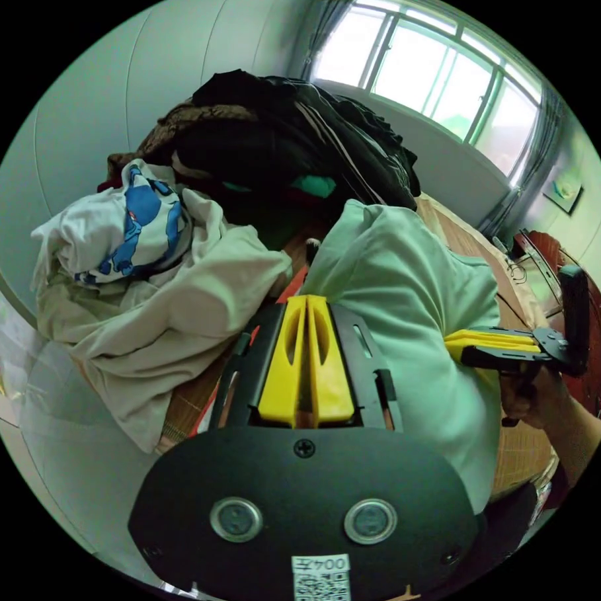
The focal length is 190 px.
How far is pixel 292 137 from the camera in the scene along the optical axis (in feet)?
1.208

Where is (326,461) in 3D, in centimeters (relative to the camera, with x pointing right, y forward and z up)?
(0.7, 4.1, -4.6)

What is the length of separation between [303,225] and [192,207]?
28.2 centimetres

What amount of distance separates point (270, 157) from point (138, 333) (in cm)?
42.1

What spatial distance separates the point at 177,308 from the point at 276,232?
0.301 m

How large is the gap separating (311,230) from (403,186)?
1.051 feet

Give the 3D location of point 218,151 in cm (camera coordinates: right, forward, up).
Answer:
(-19.1, 32.7, 34.4)

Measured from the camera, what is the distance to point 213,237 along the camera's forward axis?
235 millimetres

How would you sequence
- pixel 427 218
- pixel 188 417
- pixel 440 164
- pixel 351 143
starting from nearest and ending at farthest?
pixel 188 417 → pixel 351 143 → pixel 427 218 → pixel 440 164

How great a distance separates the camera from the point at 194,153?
0.324 m

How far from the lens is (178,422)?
0.193m

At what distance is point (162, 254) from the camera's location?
0.849 ft

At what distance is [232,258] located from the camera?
223 mm

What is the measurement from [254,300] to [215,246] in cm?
9.0

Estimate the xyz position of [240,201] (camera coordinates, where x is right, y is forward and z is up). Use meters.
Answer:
(-0.155, 0.433, 0.257)

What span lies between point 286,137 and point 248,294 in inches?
16.18

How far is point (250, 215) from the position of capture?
1.383ft

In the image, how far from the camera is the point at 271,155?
13.52 inches

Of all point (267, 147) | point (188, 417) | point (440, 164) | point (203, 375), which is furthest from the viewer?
point (440, 164)

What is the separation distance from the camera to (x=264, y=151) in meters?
0.338

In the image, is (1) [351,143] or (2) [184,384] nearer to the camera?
(2) [184,384]

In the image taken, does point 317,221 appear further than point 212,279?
Yes

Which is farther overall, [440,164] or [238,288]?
[440,164]
